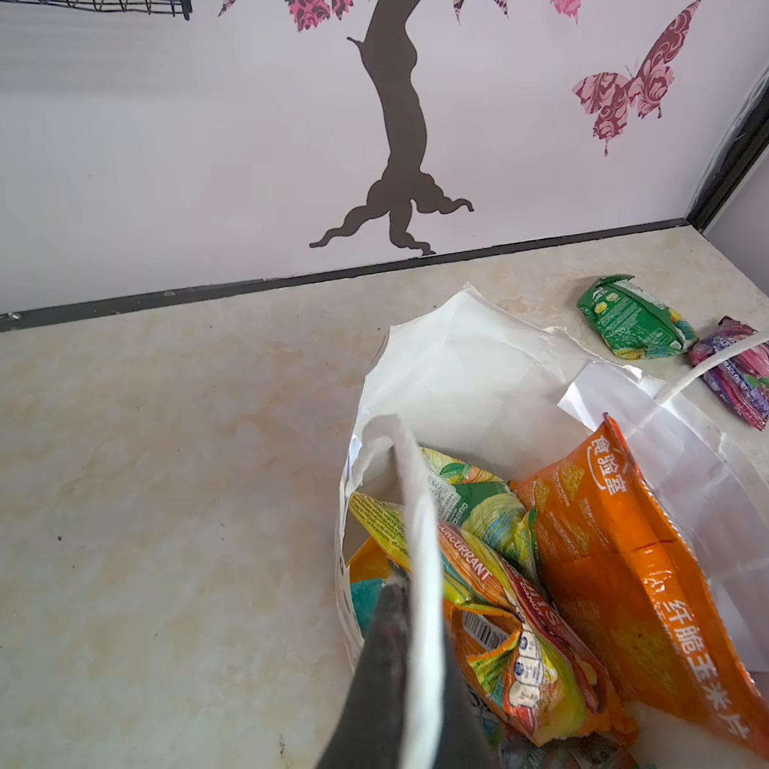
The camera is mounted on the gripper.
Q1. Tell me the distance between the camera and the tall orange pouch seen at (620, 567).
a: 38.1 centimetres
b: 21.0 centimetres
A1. b

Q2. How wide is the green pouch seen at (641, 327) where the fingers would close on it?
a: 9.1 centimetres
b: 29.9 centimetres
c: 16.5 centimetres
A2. a

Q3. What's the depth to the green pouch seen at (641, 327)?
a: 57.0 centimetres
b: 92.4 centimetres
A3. a

